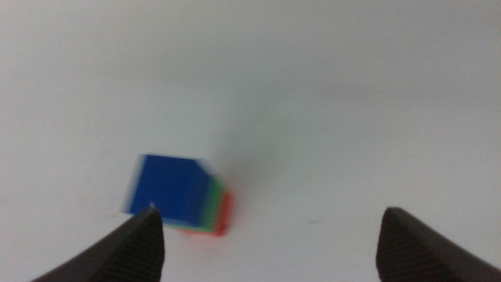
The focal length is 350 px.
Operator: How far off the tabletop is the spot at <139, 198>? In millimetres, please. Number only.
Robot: 151
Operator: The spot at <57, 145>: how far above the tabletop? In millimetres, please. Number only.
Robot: 0
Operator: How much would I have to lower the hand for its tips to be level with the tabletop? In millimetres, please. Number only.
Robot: 310
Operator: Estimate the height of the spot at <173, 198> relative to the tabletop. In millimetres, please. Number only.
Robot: 150
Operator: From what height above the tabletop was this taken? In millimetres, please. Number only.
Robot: 432
